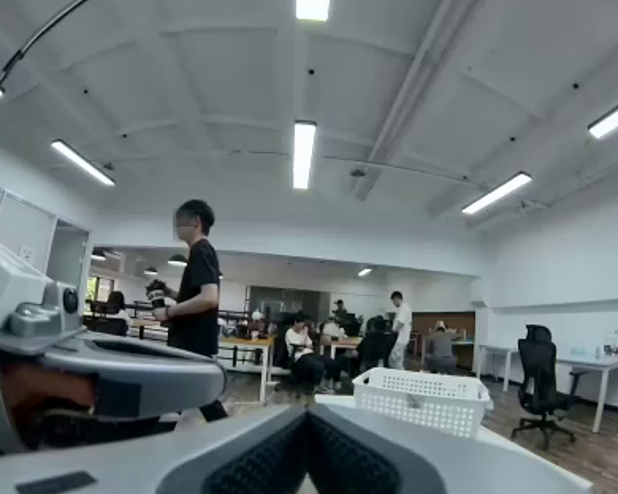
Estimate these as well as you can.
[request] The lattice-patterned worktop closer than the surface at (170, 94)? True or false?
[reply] Not in frame.
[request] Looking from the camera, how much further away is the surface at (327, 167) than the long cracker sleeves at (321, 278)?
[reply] Not in view.
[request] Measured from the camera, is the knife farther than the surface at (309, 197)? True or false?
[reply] Can't see any knife.
